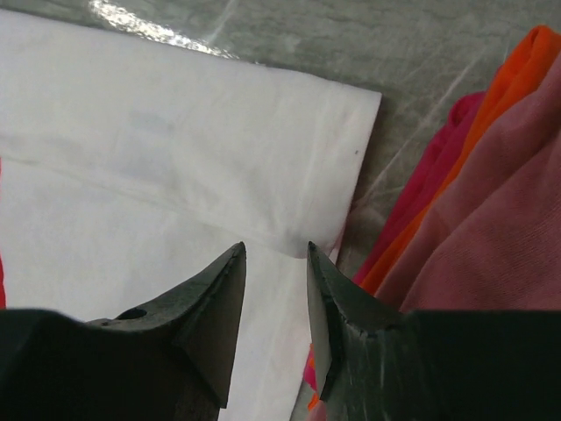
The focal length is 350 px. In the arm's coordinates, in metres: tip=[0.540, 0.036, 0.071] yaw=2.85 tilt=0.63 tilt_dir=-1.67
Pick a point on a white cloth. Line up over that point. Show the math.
White cloth: pixel (151, 155)
Where the gripper would land: (287, 226)
Offset right in the picture ≈ -0.080 m
Offset up in the picture ≈ 0.036 m
Picture right, in the arm's axes = (cos(yaw), sin(yaw)) = (cos(2.85), sin(2.85)) = (-0.958, 0.287)
Picture up, in the arm's axes = (-sin(yaw), cos(yaw)) = (-0.287, -0.958)
Move = offset right × picture right + offset up × picture up = -0.080 × (-0.958, 0.287) + 0.036 × (-0.287, -0.958) = (0.066, -0.057) m
New position = tip + move = (0.540, 0.036) + (0.066, -0.057) = (0.606, -0.021) m
Length of the move = √(0.066² + (-0.057)²) = 0.087 m
Lined up before moving (within 0.02 m)? 0.087 ≥ 0.02, so no
